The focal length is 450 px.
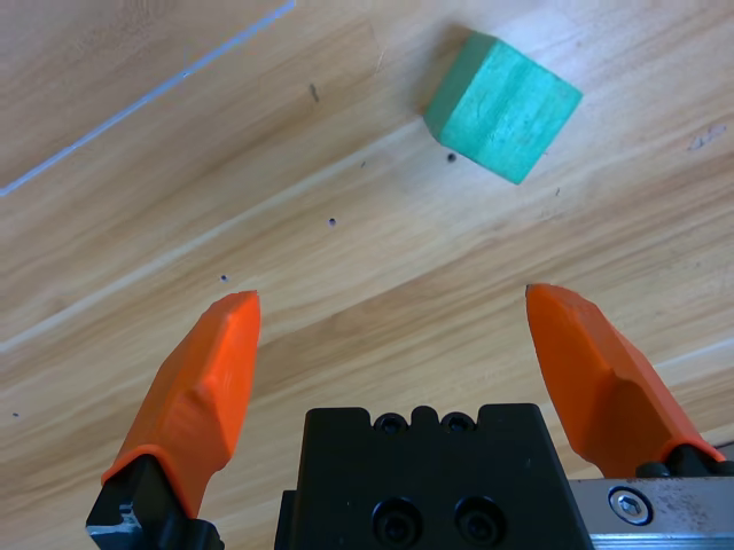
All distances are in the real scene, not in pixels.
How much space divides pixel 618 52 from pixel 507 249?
0.336ft

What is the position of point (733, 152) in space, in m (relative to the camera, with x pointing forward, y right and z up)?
(0.219, 0.180, 0.062)

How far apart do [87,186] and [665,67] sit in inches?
10.77

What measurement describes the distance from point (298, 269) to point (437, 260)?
0.250ft

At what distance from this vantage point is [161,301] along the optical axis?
25.7cm

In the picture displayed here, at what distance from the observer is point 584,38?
0.623 ft

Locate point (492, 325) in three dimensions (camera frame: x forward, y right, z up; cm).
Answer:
(27.4, 7.7, -2.9)

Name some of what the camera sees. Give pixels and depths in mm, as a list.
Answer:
- teal-green cube [501,104]: 165 mm

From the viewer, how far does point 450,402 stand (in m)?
0.309

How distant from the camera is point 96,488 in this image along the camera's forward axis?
1.150 feet

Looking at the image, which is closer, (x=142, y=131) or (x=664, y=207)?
(x=142, y=131)

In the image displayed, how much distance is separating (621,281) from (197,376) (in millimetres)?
245

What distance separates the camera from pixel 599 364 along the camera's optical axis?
0.098 meters

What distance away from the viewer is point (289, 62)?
7.56 inches

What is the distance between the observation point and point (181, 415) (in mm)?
92

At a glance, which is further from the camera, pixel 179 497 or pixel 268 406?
pixel 268 406

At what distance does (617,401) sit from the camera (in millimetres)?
94

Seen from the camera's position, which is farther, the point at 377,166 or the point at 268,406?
the point at 268,406
